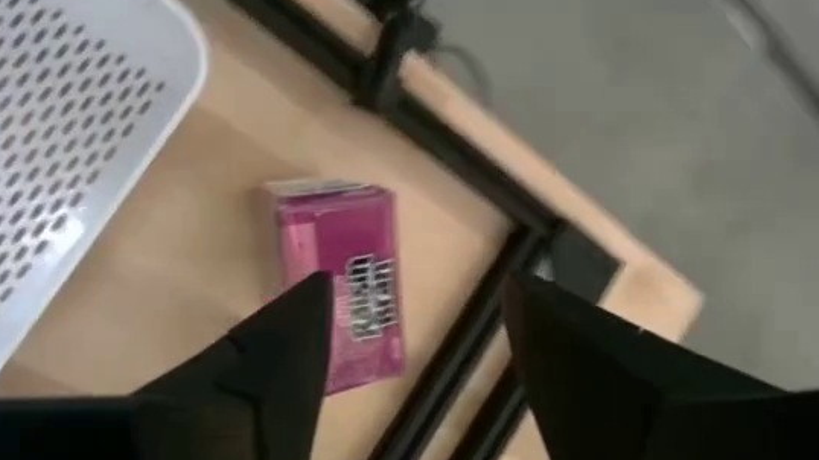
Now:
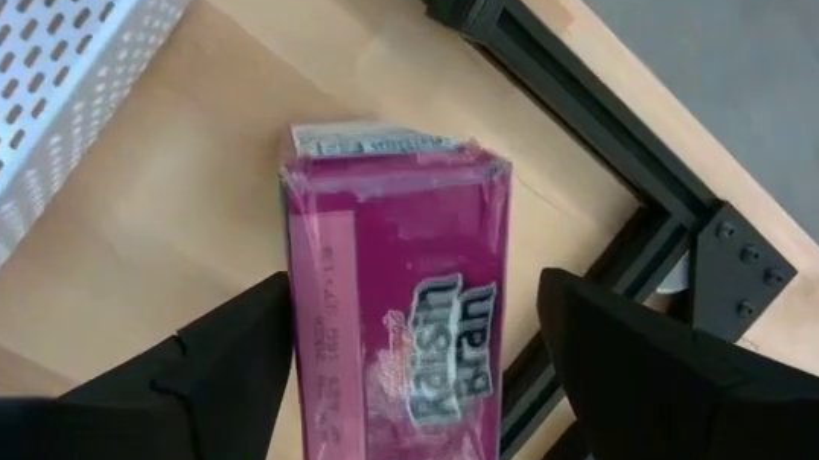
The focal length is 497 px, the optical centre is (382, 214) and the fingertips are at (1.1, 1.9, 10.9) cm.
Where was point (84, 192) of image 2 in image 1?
[107, 241]
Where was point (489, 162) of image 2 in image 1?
[384, 193]
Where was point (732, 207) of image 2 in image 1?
[571, 223]
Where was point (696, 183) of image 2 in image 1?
[542, 208]
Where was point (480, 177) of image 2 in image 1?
[379, 201]
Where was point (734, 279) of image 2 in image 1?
[583, 271]
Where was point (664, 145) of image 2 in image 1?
[519, 182]
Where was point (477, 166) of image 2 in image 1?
[378, 196]
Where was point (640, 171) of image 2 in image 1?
[507, 202]
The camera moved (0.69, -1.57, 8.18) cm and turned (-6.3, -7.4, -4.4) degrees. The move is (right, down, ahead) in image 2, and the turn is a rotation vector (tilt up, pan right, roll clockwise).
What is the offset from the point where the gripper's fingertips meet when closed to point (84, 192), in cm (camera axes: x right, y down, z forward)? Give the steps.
Match in image 1: (107, 241)
Lens distortion: small
Without the rotation = (107, 241) rotated by (6.3, 7.4, 4.4) degrees = (186, 169)
Parallax in x = 186 - 84 = 102 px
Pixels from centre = 186 - 382 = -196 px
Depth = (focal length * move right - pixels from centre * move ahead) / parallax = (497 * 0.69 - (-196) * 8.18) / 102 = (342.93 - (-1603.28)) / 102 = 1946.21 / 102 = 19.1 cm
Right of the camera = (x - centre x) * depth / focal length = (84 - 382) * 19.1 / 497 = -11.5 cm
Down from the camera = (y - centre y) * depth / focal length = (192 - 214) * 19.1 / 497 = -0.8 cm
Offset = (right, down, depth) - fingertips = (-11.5, -0.8, 19.1) - (1.1, 1.9, 10.9) = (-12.6, -2.7, 8.2) cm
Is that point where the fingertips would close? no
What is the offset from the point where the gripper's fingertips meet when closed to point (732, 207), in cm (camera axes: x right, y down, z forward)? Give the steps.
Match in image 1: (571, 223)
Lens distortion: small
Without the rotation = (571, 223) rotated by (6.3, 7.4, 4.4) degrees = (650, 185)
Parallax in x = 650 - 732 = -82 px
Pixels from centre = 650 - 382 = 268 px
Depth = (focal length * move right - pixels from centre * move ahead) / parallax = (497 * 0.69 - 268 * 8.18) / (-82) = (342.93 - 2192.24) / (-82) = -1849.31 / (-82) = 22.6 cm
Right of the camera ≈ 16.1 cm
Down from the camera ≈ -0.3 cm
Offset = (right, down, depth) - fingertips = (16.1, -0.3, 22.6) - (1.1, 1.9, 10.9) = (15.0, -2.2, 11.7) cm
Is that point where the fingertips would close? no
